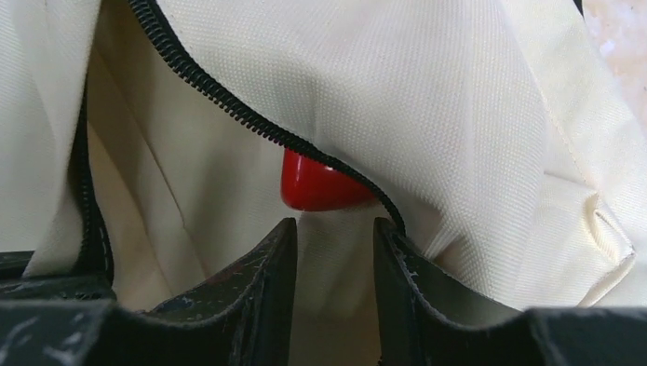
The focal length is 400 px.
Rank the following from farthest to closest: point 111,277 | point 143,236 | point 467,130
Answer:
point 143,236 → point 111,277 → point 467,130

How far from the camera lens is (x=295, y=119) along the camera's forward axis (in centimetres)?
10.0

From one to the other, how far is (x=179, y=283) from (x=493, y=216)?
11.7 cm

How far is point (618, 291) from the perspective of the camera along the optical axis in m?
0.167

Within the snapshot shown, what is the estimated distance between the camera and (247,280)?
0.089 m

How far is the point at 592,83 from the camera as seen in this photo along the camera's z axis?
0.175m

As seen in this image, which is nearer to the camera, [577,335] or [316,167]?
[577,335]

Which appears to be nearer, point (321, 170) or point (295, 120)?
point (295, 120)

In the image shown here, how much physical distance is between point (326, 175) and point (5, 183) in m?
0.109

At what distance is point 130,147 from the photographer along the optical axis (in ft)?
0.505

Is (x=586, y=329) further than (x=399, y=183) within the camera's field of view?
No

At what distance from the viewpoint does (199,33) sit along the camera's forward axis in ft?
0.311

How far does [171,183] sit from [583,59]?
186mm

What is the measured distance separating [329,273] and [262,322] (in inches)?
3.17

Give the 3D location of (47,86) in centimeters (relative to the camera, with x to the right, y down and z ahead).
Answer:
(-7.6, -2.7, 11.3)

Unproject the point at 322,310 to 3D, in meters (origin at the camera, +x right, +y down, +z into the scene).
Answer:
(0.000, 0.051, 0.162)

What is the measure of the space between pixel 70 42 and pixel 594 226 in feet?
0.669

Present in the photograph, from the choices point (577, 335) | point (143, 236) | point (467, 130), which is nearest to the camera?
point (577, 335)

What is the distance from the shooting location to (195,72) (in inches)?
3.82

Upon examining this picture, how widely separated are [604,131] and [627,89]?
0.107 meters

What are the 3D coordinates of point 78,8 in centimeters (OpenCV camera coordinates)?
(-6.6, -4.7, 11.0)

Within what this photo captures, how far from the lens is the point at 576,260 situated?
0.544ft

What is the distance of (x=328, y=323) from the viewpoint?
0.531 ft
